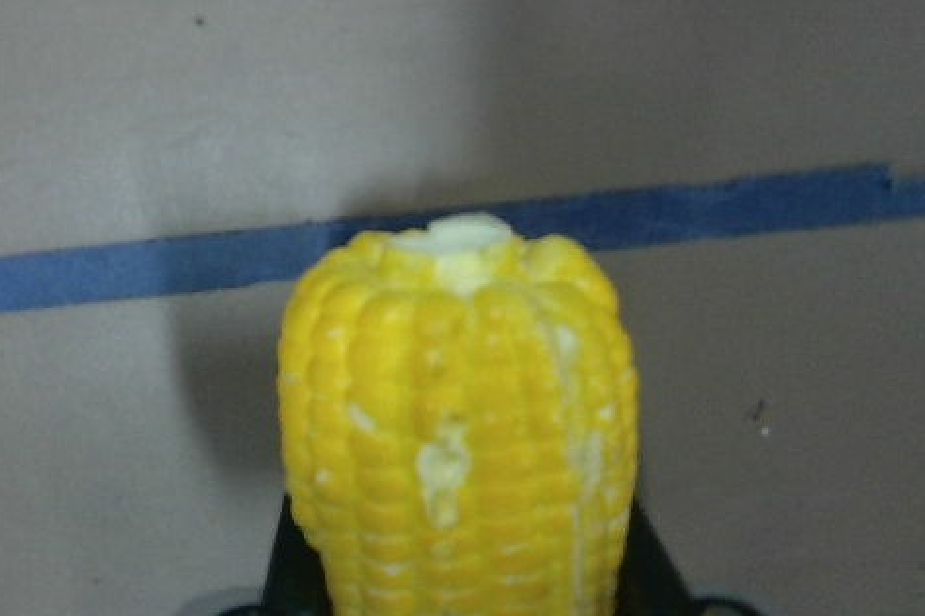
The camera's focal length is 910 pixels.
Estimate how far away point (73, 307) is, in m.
0.16
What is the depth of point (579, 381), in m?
0.12
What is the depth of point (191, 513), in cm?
16.9
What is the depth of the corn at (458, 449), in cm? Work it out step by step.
Real span ~ 4.9 cm
Opposite edges: (283, 449), (635, 449)
Apparent span = 635 - 283 = 352 px
Distance from the camera = focal length * real span / apparent span = 910 * 4.9 / 352 = 12.7 cm
